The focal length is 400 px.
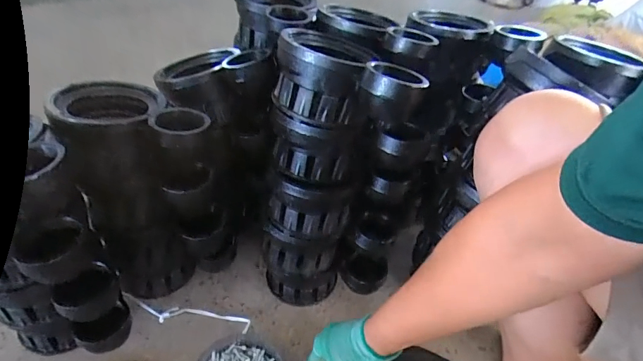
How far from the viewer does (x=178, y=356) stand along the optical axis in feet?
2.146

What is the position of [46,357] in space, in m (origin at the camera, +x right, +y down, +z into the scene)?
(-0.420, 0.270, 0.605)

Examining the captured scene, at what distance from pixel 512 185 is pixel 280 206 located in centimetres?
34.9

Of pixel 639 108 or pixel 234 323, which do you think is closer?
pixel 639 108

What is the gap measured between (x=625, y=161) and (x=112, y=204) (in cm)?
58.6

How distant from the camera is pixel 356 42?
58.1 centimetres

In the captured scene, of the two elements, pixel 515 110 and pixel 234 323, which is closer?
pixel 515 110

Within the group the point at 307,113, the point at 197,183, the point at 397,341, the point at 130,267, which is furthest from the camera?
the point at 130,267

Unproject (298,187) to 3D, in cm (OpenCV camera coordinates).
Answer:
(-3.2, 1.0, 55.4)

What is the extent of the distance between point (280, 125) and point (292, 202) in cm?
11.1

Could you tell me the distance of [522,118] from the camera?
398 millimetres

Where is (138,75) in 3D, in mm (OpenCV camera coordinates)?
(-653, -376, 1416)

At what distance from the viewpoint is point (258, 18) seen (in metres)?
0.660

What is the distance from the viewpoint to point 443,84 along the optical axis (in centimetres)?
68.4

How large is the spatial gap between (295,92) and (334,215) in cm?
19.5

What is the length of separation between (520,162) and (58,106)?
0.538 m

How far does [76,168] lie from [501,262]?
1.694ft

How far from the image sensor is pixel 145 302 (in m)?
0.699

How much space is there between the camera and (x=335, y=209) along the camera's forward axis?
0.592 metres

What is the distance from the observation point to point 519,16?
2413 mm

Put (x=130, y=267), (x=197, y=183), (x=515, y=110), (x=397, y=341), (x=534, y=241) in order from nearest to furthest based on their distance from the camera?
(x=534, y=241)
(x=515, y=110)
(x=397, y=341)
(x=197, y=183)
(x=130, y=267)

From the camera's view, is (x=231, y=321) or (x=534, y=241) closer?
(x=534, y=241)

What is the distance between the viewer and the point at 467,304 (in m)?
0.372
